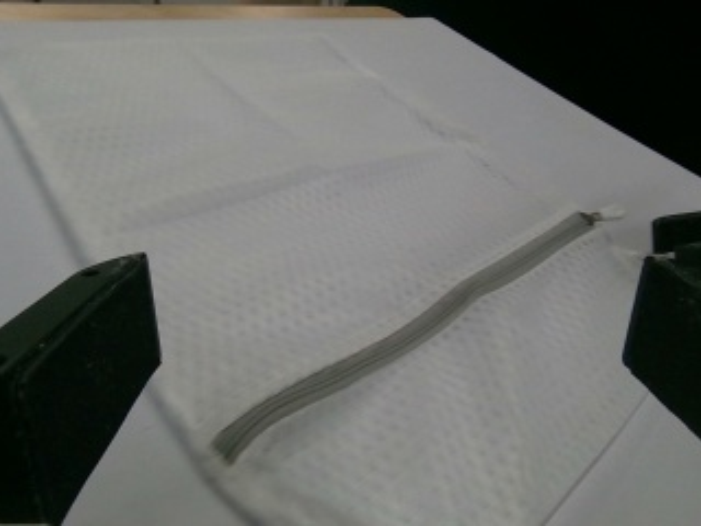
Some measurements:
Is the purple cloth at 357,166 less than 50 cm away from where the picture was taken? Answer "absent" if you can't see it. absent
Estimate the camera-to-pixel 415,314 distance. ~23.1 cm
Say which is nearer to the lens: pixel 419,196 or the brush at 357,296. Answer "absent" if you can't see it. absent
